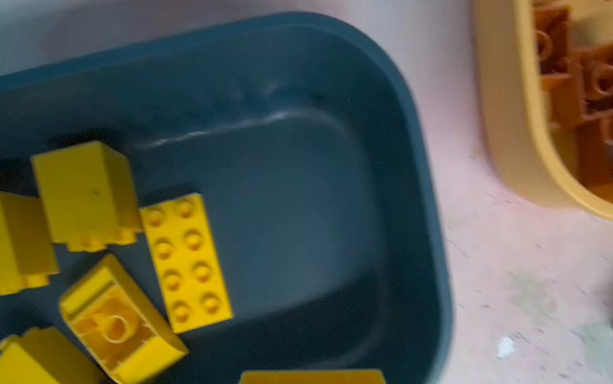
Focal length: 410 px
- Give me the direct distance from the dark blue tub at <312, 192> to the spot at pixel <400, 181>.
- 0.057 m.
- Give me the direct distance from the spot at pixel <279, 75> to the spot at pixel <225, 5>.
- 0.056 m.
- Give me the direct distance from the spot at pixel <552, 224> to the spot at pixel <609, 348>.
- 0.078 m.
